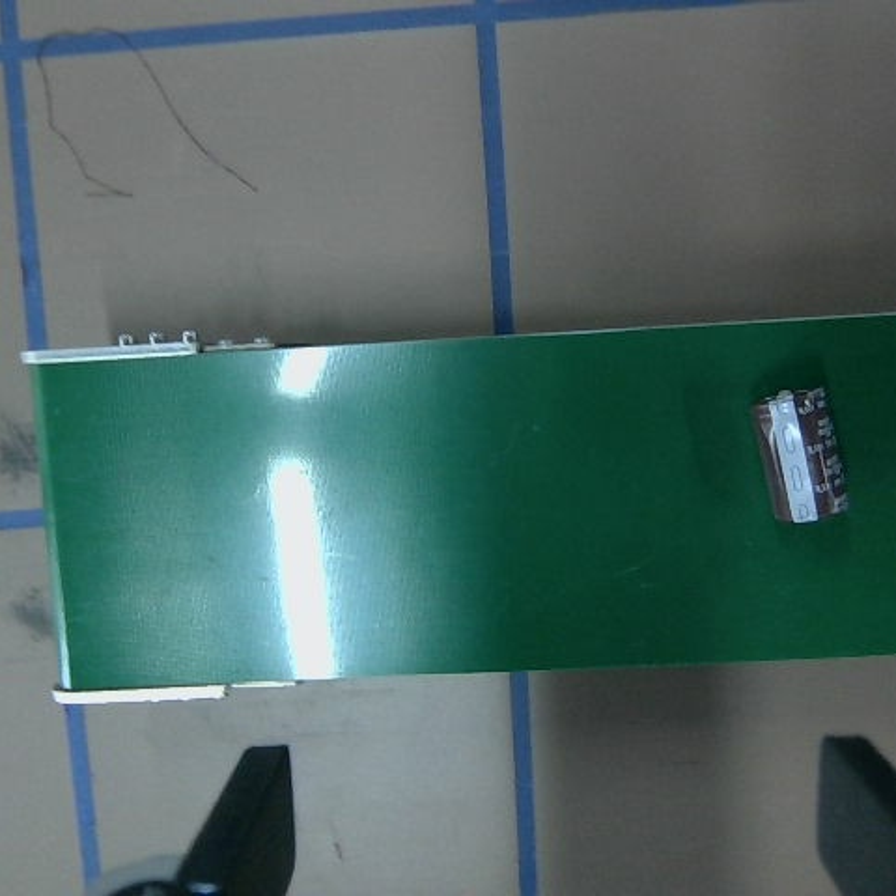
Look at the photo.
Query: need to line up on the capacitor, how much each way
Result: 11.8 cm right; 4.9 cm up
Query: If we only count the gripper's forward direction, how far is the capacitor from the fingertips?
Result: 20.5 cm
